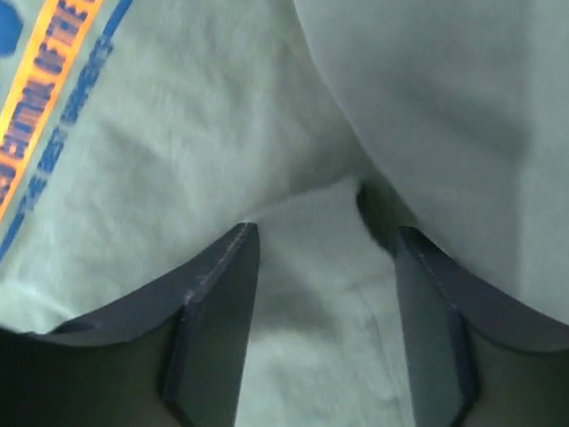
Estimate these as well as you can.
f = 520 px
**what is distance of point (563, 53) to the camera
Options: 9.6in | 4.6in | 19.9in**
4.6in

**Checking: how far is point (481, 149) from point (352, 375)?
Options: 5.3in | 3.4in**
3.4in

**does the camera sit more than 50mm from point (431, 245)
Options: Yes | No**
Yes

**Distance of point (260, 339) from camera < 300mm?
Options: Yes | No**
Yes

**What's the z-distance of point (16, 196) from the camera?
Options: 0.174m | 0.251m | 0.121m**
0.174m

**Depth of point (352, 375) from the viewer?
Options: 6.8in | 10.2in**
6.8in

